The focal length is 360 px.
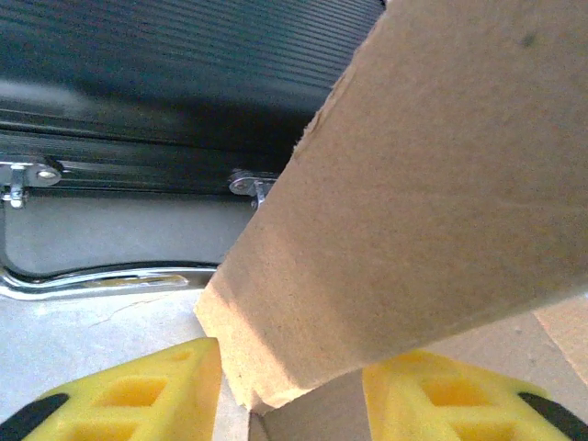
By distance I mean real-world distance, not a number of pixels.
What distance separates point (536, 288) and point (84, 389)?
0.076 meters

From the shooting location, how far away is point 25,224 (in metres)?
0.129

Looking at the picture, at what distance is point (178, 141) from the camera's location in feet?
0.394

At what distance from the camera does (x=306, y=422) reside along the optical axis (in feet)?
0.440

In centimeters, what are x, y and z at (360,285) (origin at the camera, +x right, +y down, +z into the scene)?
(1.3, 1.2, 6.8)

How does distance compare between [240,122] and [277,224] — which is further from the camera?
[240,122]

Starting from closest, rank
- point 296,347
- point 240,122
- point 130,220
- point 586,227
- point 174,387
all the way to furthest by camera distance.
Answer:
1. point 586,227
2. point 174,387
3. point 296,347
4. point 240,122
5. point 130,220

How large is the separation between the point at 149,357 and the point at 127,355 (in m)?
0.053

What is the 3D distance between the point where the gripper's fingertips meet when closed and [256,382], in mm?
25

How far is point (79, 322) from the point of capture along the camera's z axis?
0.121 m

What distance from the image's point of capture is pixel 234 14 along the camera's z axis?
14.1 cm

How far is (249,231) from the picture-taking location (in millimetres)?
89

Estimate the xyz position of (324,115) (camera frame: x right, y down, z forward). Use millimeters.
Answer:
(6, -18, 63)

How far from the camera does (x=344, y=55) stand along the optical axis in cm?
16.1

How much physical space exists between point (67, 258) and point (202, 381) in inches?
3.29

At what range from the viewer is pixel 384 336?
6.7cm

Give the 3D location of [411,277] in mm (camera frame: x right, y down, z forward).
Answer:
(20, 9, 60)

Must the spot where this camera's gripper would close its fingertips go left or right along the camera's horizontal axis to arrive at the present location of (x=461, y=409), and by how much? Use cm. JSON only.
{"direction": "right", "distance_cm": 2.8}

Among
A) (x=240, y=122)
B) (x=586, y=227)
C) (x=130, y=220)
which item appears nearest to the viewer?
(x=586, y=227)

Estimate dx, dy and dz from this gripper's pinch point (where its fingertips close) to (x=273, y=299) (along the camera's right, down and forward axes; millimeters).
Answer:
(-5, -16, -3)

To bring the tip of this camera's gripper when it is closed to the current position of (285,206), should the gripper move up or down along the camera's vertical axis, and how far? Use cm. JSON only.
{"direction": "up", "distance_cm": 3.8}

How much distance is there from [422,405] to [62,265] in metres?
0.124

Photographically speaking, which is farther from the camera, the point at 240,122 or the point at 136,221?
the point at 136,221

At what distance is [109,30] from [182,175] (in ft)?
0.166

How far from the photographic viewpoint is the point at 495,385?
0.066m

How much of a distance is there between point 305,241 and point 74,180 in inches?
3.69

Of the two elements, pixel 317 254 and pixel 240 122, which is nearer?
pixel 317 254
